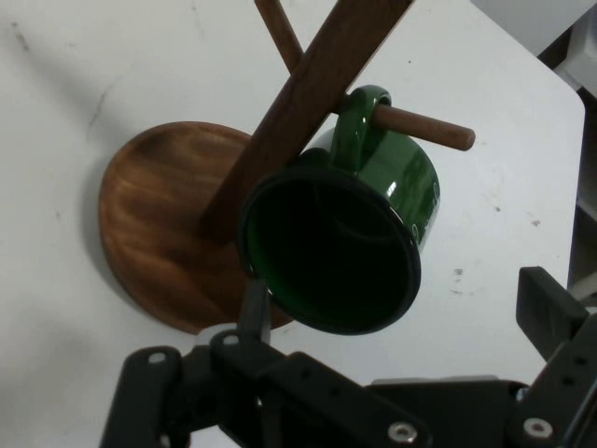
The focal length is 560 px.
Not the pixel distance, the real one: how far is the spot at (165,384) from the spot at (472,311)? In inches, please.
approx. 14.0 inches

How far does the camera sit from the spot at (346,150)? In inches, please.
approx. 9.8 inches

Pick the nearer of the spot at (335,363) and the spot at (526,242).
the spot at (335,363)

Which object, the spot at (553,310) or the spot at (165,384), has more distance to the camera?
the spot at (553,310)

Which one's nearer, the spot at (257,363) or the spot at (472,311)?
the spot at (257,363)

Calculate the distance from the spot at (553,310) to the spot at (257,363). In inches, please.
approx. 3.4 inches

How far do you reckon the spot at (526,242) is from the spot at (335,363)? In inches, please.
approx. 10.4 inches

